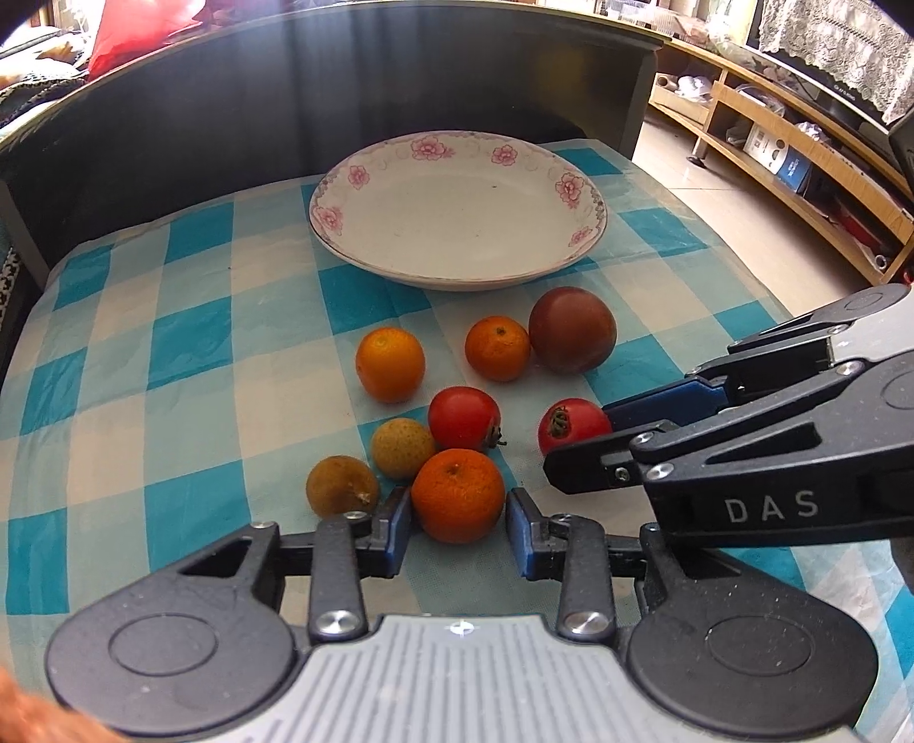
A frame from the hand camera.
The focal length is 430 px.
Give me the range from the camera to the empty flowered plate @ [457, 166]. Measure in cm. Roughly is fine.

The empty flowered plate @ [457, 166] sits about 29 cm away.

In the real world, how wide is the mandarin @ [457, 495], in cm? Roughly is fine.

It measures about 3 cm.

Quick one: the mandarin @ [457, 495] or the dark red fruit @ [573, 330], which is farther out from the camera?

That would be the dark red fruit.

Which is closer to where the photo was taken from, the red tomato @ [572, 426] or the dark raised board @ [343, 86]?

The nearer one is the red tomato.

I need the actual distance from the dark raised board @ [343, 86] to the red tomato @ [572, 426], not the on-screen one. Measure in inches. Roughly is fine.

That's roughly 12 in.

